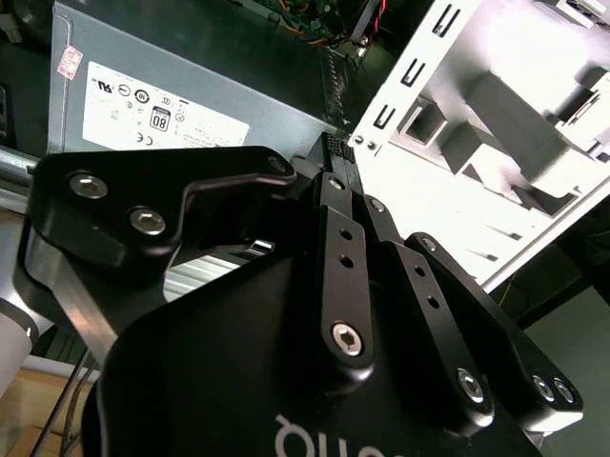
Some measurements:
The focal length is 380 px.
Work out whether the spot at pixel (494, 48) or the spot at pixel (367, 241) is the more distant one.
Answer: spot at pixel (494, 48)
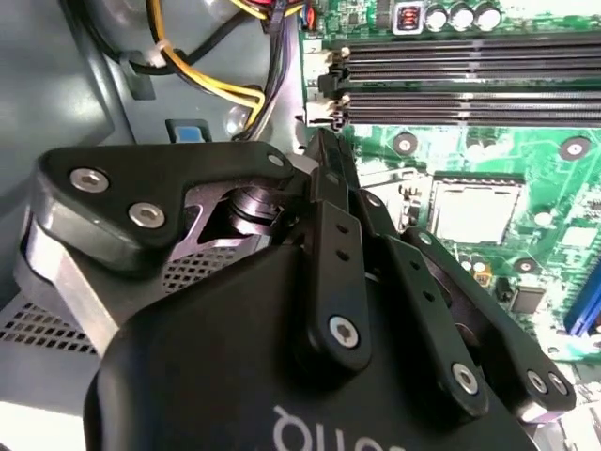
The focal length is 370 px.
Work out whether the spot at pixel (456, 224) or the spot at pixel (86, 217) is the more distant one.
Answer: spot at pixel (456, 224)
